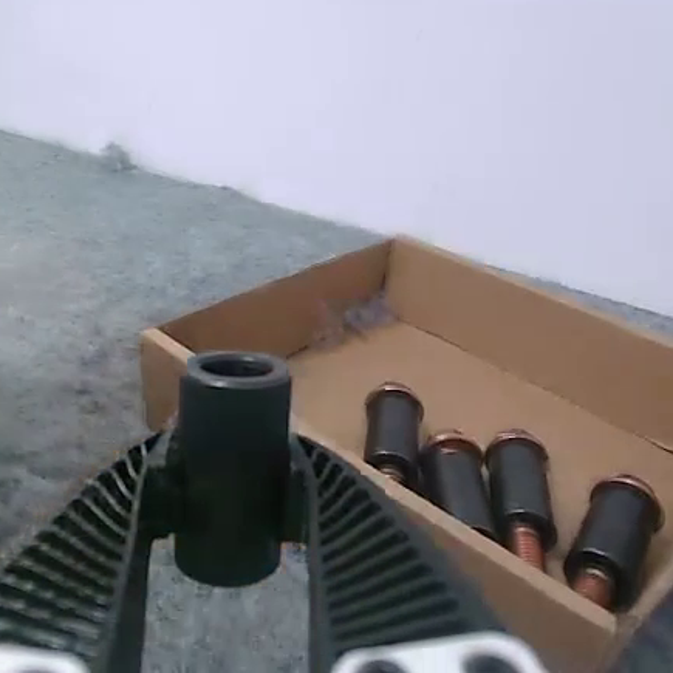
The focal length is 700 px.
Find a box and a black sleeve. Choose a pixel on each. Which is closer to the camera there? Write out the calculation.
Box: at (262, 319), depth ≈ 31.1 cm
Black sleeve: at (232, 443), depth ≈ 11.3 cm
Compare the depths: 11.3 < 31.1
Closer: black sleeve
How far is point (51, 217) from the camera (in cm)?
46.1
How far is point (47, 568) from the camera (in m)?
0.087
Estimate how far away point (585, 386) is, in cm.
30.3
